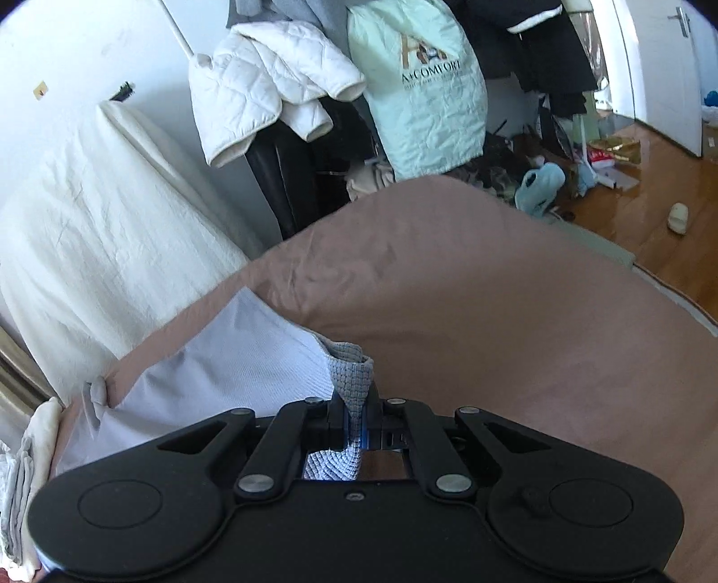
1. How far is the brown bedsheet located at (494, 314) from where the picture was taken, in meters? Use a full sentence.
The depth of the brown bedsheet located at (494, 314) is 0.329 meters.
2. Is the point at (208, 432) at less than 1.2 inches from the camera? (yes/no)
no
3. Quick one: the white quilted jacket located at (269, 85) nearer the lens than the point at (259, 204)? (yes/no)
yes
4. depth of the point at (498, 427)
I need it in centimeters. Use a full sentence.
The estimated depth of the point at (498, 427) from the camera is 8.2 centimeters.
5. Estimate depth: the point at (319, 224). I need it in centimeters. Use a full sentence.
From the lens, the point at (319, 224) is about 61.5 centimeters away.
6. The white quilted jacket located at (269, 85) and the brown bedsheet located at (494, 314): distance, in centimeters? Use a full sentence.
The vector from the white quilted jacket located at (269, 85) to the brown bedsheet located at (494, 314) has a length of 66.4 centimeters.
